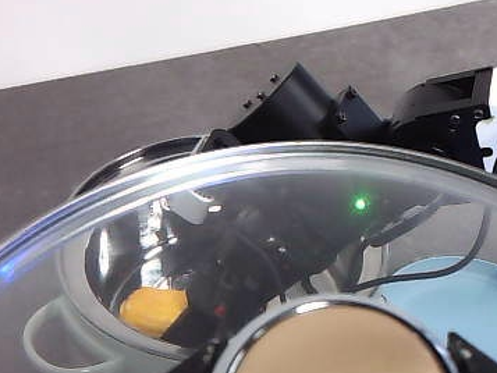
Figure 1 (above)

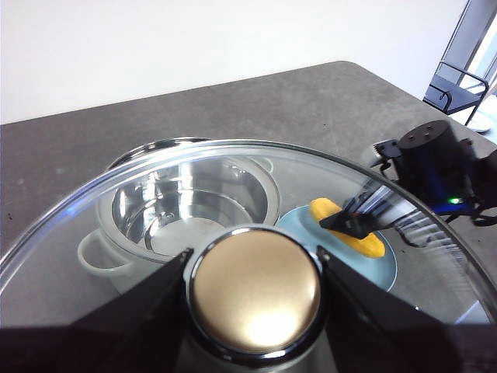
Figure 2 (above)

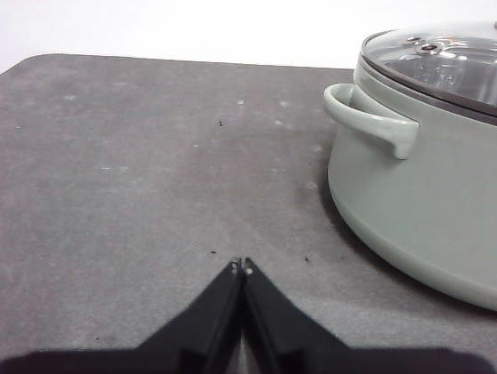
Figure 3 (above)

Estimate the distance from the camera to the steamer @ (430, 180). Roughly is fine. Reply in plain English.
From the lens, the steamer @ (430, 180) is about 24 cm away.
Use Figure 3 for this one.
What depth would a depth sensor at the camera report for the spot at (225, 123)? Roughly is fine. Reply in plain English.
The spot at (225, 123) is at a depth of 53 cm.
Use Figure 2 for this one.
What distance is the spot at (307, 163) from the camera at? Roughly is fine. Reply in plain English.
The distance between the lens and the spot at (307, 163) is 22 cm.
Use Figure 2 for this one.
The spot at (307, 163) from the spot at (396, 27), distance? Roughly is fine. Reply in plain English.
The direct distance between the spot at (307, 163) and the spot at (396, 27) works out to 126 cm.
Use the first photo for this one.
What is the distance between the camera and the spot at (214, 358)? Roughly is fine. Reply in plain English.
The depth of the spot at (214, 358) is 12 cm.
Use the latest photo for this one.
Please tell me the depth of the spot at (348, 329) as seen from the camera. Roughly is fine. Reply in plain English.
From the lens, the spot at (348, 329) is about 26 cm away.
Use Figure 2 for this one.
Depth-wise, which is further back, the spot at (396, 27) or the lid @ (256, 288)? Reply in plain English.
Of the spot at (396, 27) and the lid @ (256, 288), the one sitting further away is the spot at (396, 27).
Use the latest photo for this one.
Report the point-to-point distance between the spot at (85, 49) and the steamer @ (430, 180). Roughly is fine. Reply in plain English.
The segment joining the spot at (85, 49) and the steamer @ (430, 180) has a length of 68 cm.
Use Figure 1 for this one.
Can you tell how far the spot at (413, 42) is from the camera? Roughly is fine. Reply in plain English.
The distance from the camera to the spot at (413, 42) is 101 cm.
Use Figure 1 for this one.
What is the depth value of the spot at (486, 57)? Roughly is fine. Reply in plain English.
The distance from the camera to the spot at (486, 57) is 98 cm.
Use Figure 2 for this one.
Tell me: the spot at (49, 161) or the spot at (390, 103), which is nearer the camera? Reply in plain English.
Of the spot at (49, 161) and the spot at (390, 103), the lower depth value goes to the spot at (49, 161).
